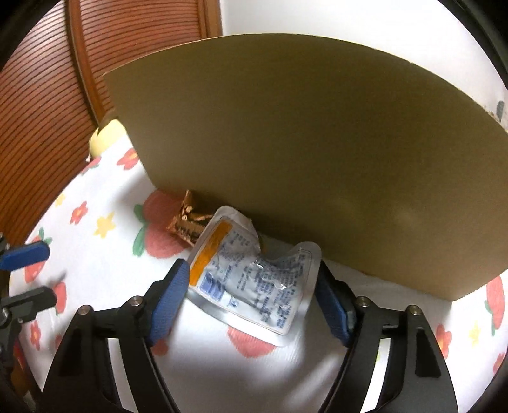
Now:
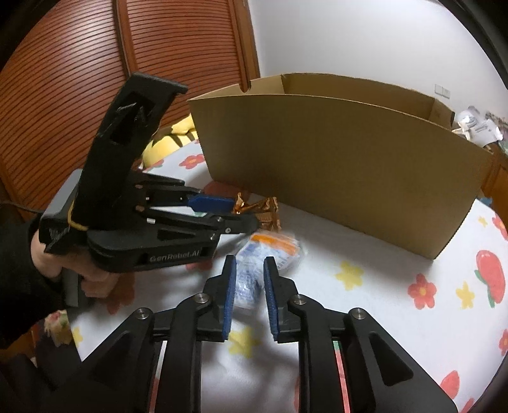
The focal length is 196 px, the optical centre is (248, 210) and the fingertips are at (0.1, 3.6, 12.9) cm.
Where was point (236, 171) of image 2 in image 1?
[180, 178]
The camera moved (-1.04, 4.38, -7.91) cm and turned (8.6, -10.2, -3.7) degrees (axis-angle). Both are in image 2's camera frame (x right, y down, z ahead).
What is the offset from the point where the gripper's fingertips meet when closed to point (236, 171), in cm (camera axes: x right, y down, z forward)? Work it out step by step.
Match in image 1: (180, 178)
Lens distortion: small
Without the rotation = (180, 178) rotated by (-8.6, 10.2, 3.7) degrees = (219, 206)
Parallax in y = 206 - 171 = 35 px
Pixels from centre = 206 - 210 = -4 px
Depth = (focal length * move down - pixels from centre * move ahead) / parallax = (196 * 4.38 - (-4) * (-7.91)) / 35 = (858.48 - 31.64) / 35 = 826.84 / 35 = 23.6 cm
Right of the camera = (x - centre x) * depth / focal length = (236 - 248) * 23.6 / 196 = -1.4 cm
Down from the camera = (y - centre y) * depth / focal length = (171 - 210) * 23.6 / 196 = -4.7 cm
Offset = (right, down, depth) - fingertips = (-1.4, -4.7, 23.6) - (0.1, 3.6, 12.9) = (-1.5, -8.3, 10.7) cm
Would the fingertips close on that exact spot? no
